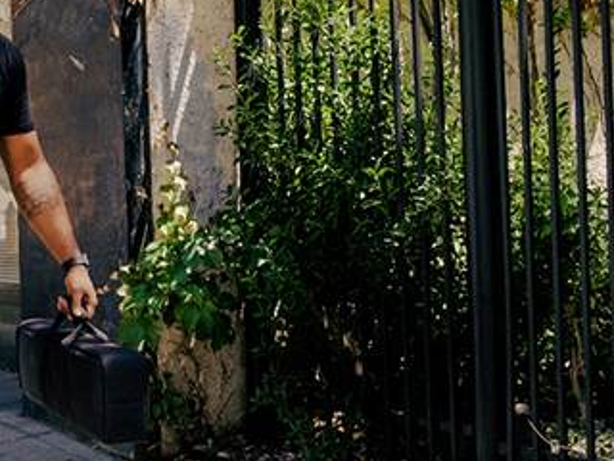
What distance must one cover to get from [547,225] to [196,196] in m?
1.48

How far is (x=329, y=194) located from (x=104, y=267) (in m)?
1.31

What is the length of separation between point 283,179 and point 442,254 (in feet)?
2.34

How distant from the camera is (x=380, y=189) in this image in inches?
196

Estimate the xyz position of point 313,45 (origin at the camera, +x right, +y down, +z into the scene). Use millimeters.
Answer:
(21, -730, 5290)

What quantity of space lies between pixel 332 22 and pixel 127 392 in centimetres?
219

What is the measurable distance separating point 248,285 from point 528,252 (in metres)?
1.29

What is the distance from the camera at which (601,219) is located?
5.91 m

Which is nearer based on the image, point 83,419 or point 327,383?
point 83,419

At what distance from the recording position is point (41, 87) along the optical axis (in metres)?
6.35

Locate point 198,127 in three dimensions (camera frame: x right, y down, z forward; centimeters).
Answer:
(-48, -45, 583)

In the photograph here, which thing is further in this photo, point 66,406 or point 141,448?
point 141,448

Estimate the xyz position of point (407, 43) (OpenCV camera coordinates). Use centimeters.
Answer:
(47, -89, 647)

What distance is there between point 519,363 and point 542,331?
16 centimetres

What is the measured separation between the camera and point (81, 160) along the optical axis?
19.9ft

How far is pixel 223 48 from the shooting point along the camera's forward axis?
5.82m

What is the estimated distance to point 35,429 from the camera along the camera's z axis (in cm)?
624

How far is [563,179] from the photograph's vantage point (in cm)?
599

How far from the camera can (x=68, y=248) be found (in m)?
3.59

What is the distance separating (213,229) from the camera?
17.8ft

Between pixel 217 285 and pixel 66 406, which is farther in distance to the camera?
pixel 217 285
